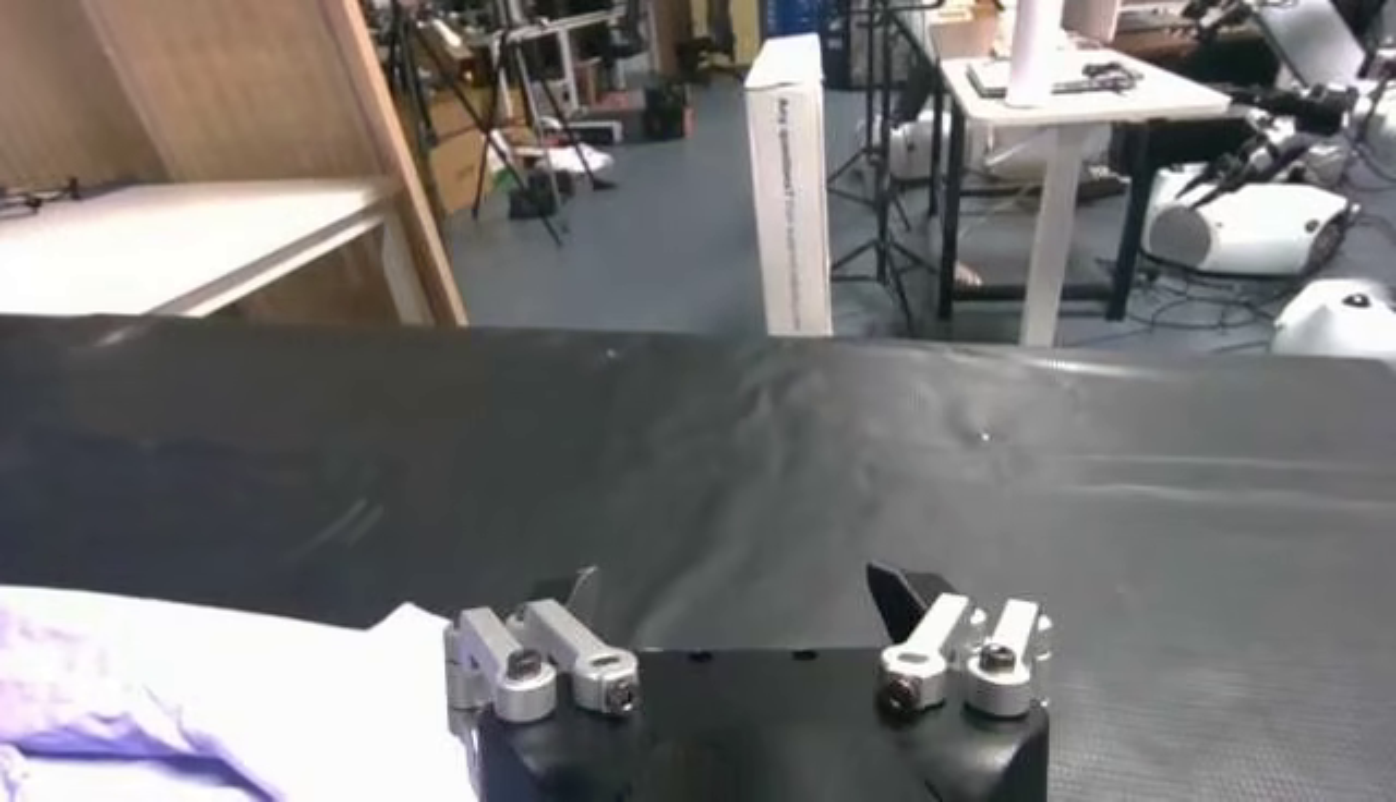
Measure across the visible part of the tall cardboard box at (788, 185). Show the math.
Real size ≈ 10.9 cm
Endpoints: (754, 187), (824, 184)
Apparent size = √((824 - 754)² + (187 - 184)²) = 70 px
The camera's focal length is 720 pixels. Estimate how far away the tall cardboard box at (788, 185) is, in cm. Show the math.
Depth = focal length · real size / apparent size = 720 · 10.9 / 70 = 112.1 cm
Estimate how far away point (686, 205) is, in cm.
370.7
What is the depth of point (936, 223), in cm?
297.8
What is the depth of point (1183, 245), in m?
2.328
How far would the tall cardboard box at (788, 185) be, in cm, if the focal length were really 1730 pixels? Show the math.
Depth = focal length · real size / apparent size = 1730 · 10.9 / 70 = 269.4 cm
